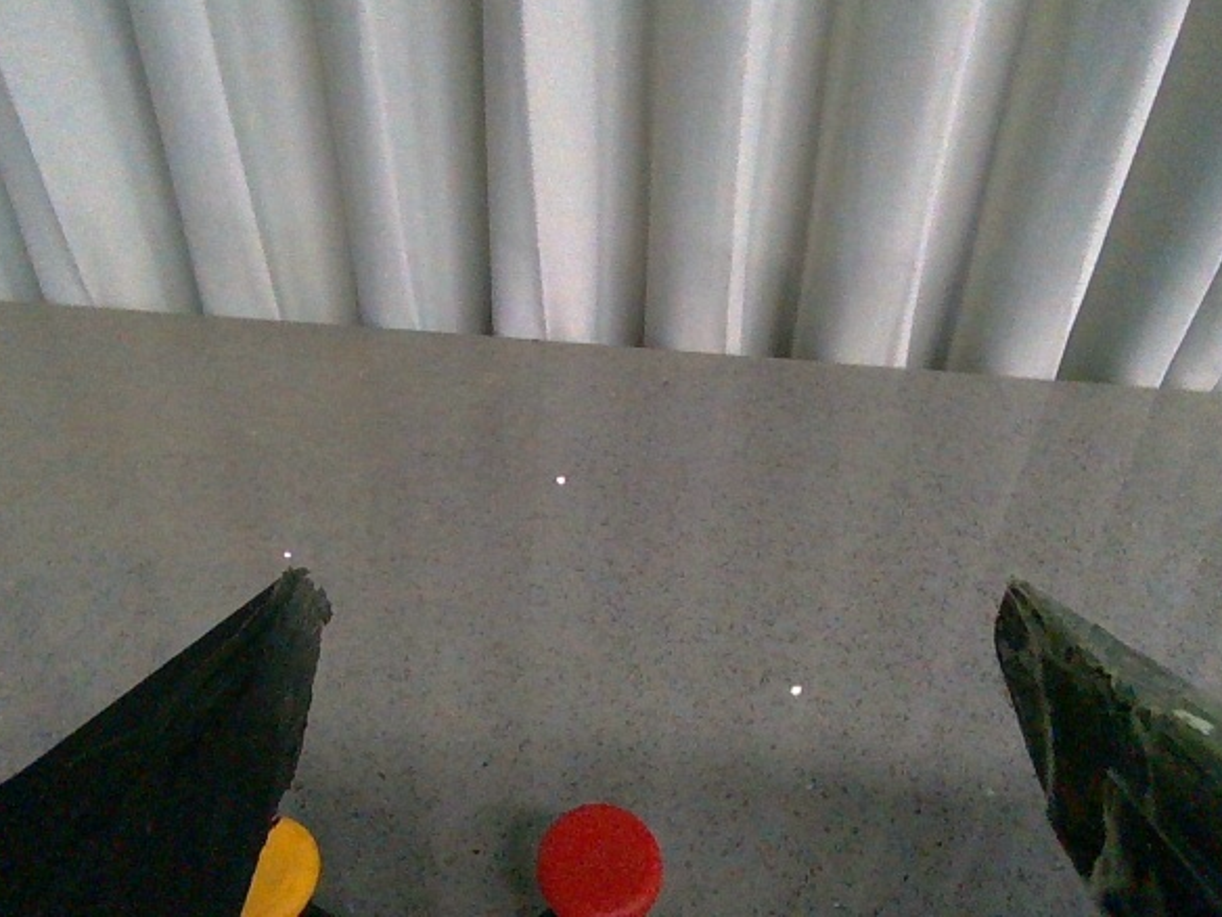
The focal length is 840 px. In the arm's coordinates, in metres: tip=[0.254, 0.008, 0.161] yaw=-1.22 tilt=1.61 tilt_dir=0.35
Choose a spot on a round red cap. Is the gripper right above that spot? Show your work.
Round red cap: pixel (601, 859)
Where the gripper would land: below the image
Gap right in the image: about 0.005 m
Gap up in the image: about 0.079 m
Image right, in the arm's axes = (cos(yaw), sin(yaw)) = (cos(-1.22), sin(-1.22)) = (0.344, -0.939)
Image up, in the arm's axes = (-sin(yaw), cos(yaw)) = (0.939, 0.344)
Move = gap right * image right + gap up * image up = 0.005 * (0.344, -0.939) + 0.079 * (0.939, 0.344) = (0.076, 0.022) m
Goal = tip + move = (0.254, 0.008) + (0.076, 0.022) = (0.330, 0.030) m
Distance to move = sqrt(0.076^2 + 0.022^2) = 0.079 m
Lined up (within 0.02 m)? 0.079 >= 0.02, so no
